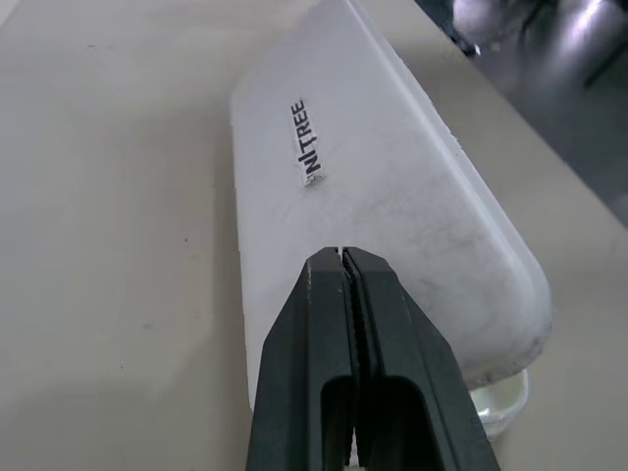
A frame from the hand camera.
How far does the lettering seen at column 309, row 152 lie from the point of view of this shot, in inches?
Answer:
5.4 in
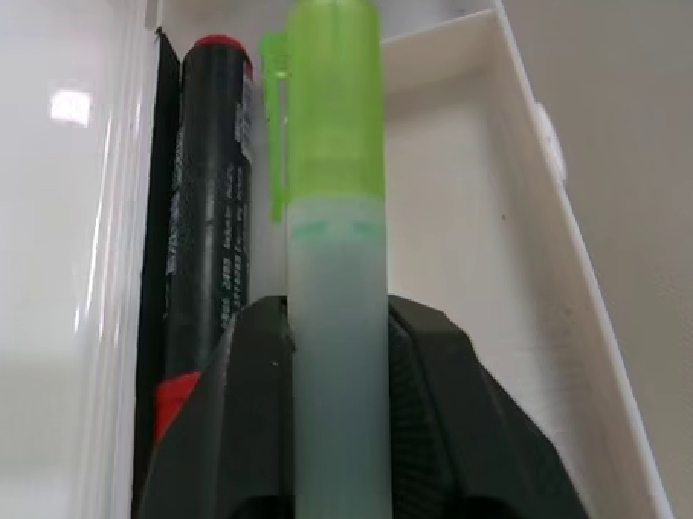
How far does pixel column 583, row 281 lie from the point of view of this shot, in inches?
Answer:
4.3 in
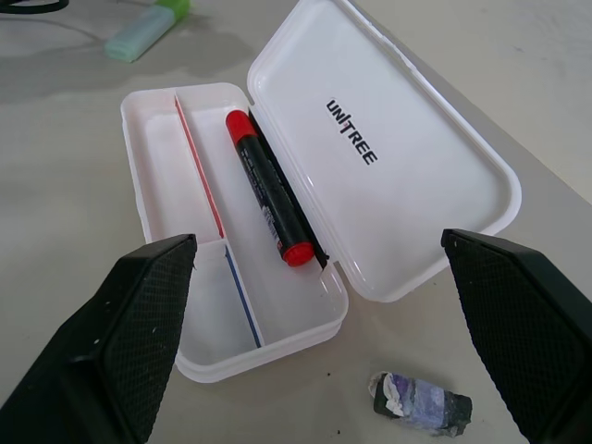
How far does pixel column 367, row 212 lie from the point of view of this shot, in inches?
Answer:
7.0 in
